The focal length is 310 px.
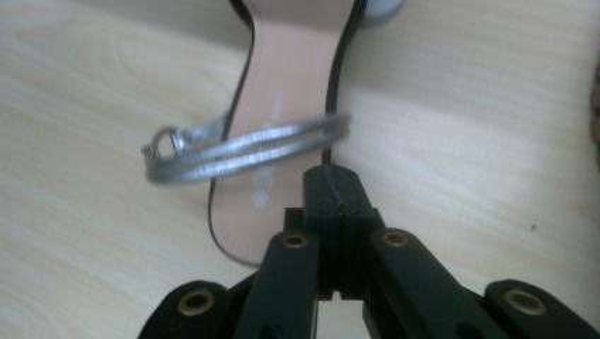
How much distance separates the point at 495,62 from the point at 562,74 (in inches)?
1.43

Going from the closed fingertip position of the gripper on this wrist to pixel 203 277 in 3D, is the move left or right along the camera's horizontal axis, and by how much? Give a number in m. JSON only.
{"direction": "left", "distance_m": 0.069}

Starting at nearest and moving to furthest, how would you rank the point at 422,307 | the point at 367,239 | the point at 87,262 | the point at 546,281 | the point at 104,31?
1. the point at 422,307
2. the point at 367,239
3. the point at 546,281
4. the point at 87,262
5. the point at 104,31

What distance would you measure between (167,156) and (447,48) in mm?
192

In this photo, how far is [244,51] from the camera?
0.679ft

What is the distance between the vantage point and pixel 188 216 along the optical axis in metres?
0.20

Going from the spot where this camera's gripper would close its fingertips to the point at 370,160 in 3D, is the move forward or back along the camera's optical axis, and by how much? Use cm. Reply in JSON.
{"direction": "forward", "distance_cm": 7.4}

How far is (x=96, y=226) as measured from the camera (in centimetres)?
20.7

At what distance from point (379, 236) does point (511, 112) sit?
15.7 cm

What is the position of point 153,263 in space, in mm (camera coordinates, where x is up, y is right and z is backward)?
(-61, -94, -198)

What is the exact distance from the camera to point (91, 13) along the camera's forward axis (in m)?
0.23

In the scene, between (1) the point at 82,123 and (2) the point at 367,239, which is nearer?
(2) the point at 367,239

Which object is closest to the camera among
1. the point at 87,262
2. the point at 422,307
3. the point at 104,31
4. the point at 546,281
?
the point at 422,307

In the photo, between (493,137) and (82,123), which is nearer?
(493,137)

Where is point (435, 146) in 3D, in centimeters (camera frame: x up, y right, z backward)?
(1.4, 8.1, -18.2)

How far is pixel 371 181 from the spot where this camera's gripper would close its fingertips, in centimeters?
8.1

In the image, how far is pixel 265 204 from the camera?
15.7cm

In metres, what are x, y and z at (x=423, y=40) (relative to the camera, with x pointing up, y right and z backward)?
(0.081, 0.078, -0.191)

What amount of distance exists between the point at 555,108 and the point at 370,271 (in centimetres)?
17.6

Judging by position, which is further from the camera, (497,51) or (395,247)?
(497,51)

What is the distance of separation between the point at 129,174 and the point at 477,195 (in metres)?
0.22

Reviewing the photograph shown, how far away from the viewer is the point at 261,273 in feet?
0.20

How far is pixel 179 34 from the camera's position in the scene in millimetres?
216

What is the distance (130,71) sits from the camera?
218mm

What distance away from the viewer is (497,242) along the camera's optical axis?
172mm

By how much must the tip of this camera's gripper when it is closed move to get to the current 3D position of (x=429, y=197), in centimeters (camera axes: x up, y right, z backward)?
(-0.9, 6.7, -6.7)

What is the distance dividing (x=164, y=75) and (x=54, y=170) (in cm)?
10.4
